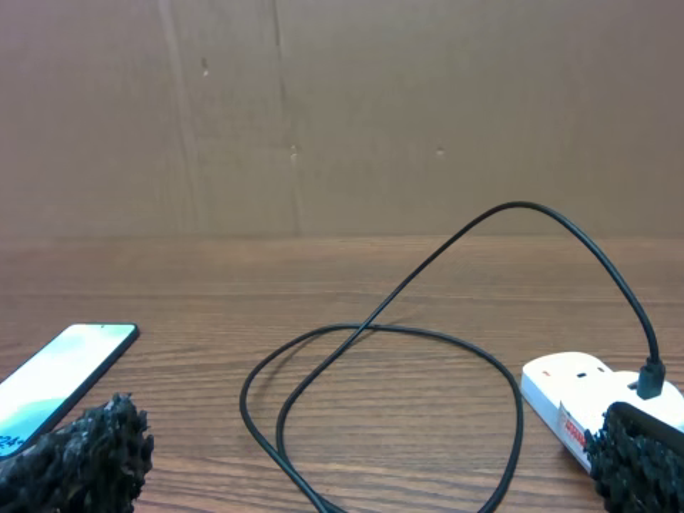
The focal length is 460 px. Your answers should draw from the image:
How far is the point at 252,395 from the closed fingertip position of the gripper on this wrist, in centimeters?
29.8

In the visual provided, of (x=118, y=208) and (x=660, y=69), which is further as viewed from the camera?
(x=118, y=208)

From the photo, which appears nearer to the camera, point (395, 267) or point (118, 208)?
point (395, 267)

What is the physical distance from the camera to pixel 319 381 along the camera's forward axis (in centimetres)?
37.9

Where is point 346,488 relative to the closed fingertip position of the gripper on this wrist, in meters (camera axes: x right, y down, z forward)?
(-0.004, 0.110, 0.193)

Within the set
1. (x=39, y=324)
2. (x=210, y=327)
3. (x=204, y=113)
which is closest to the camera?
(x=210, y=327)

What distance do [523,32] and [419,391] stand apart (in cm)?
41.3

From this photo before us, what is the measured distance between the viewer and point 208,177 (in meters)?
0.648

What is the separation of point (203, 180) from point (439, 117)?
32.9 cm

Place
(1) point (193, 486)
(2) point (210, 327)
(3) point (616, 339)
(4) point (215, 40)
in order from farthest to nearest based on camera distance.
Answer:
(4) point (215, 40), (2) point (210, 327), (3) point (616, 339), (1) point (193, 486)

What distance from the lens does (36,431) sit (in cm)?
35.0

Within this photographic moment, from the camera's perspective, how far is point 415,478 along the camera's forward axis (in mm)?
289

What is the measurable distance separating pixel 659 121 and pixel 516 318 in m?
0.314

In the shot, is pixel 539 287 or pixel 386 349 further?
pixel 539 287

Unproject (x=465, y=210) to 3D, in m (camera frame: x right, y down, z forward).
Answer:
(0.164, -0.061, 0.603)

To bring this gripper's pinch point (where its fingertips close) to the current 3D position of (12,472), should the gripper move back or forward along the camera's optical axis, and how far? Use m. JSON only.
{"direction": "back", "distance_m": 0.029}

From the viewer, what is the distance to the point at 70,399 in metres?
0.379

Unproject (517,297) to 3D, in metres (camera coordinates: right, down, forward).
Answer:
(0.182, 0.042, 0.465)

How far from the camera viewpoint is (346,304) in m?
0.484

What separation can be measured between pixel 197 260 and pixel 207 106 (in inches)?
7.79

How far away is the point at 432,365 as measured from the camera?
0.382m

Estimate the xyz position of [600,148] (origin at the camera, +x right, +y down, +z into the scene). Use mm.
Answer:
(317, -132, 540)

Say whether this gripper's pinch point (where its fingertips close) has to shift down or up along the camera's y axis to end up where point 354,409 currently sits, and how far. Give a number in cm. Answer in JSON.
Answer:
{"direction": "down", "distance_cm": 8.0}

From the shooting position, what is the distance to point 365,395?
0.359 meters

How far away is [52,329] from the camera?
1.607ft

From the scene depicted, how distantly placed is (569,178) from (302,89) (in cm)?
35.2

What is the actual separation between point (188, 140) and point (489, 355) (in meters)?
0.474
